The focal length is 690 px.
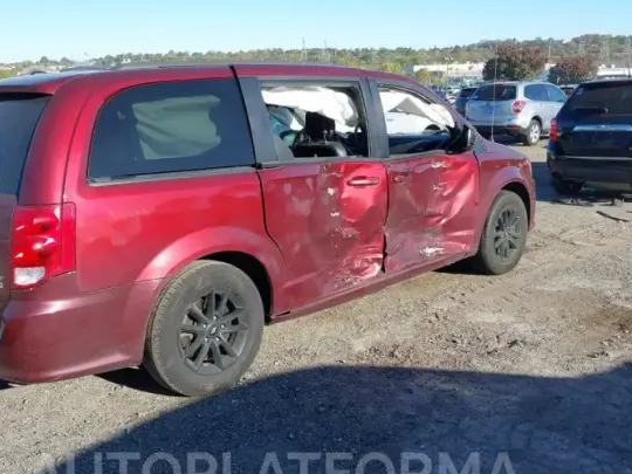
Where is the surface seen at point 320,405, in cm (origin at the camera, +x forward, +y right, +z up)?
(381, 2, -92)

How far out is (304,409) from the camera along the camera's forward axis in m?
3.77

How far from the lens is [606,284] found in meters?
5.97

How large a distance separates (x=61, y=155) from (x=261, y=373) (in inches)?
71.0

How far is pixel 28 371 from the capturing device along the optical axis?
3306mm

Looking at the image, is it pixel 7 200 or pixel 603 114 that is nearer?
pixel 7 200

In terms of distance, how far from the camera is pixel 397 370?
14.0ft

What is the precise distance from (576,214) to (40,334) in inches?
289

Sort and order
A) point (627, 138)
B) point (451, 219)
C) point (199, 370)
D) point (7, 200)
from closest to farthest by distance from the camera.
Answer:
1. point (7, 200)
2. point (199, 370)
3. point (451, 219)
4. point (627, 138)

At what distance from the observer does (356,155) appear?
4.83 metres

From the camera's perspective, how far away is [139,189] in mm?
3514

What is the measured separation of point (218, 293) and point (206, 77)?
1253mm

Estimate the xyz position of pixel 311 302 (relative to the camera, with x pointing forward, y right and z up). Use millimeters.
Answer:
(4474, -28, -422)

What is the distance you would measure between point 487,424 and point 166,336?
173 centimetres

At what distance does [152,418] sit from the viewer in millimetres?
3660

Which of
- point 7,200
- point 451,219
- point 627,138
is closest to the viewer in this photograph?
point 7,200

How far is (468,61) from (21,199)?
2307 inches

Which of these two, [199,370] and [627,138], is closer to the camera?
[199,370]

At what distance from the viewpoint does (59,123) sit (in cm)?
333

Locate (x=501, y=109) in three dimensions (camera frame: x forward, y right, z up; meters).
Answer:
(17.49, 4.59, 3.17)

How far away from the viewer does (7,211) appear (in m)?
3.25

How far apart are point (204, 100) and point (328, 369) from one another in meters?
1.79
